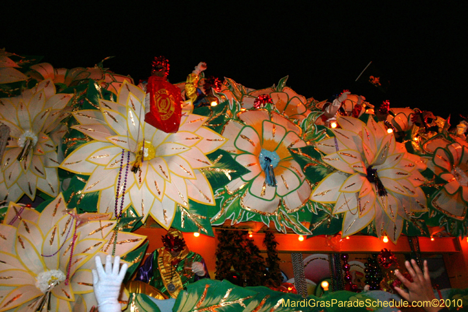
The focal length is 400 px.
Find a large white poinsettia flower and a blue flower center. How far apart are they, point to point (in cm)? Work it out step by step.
Large white poinsettia flower: at (156, 153), depth ≈ 308.1 cm
Blue flower center: at (269, 165), depth ≈ 329.4 cm
Difference across the image ≈ 88.8 cm
Depth difference = 329.4 − 308.1 = 21.3 cm
Total distance = √(difference across the image² + depth difference²) = √(88.8² + 21.3²) = 91.3 cm
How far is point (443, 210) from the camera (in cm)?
398.5
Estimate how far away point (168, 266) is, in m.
3.66
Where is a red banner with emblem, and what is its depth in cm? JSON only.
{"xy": [162, 105], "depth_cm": 288.3}
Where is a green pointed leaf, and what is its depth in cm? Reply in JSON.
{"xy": [223, 169], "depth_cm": 317.8}
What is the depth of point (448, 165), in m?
4.08
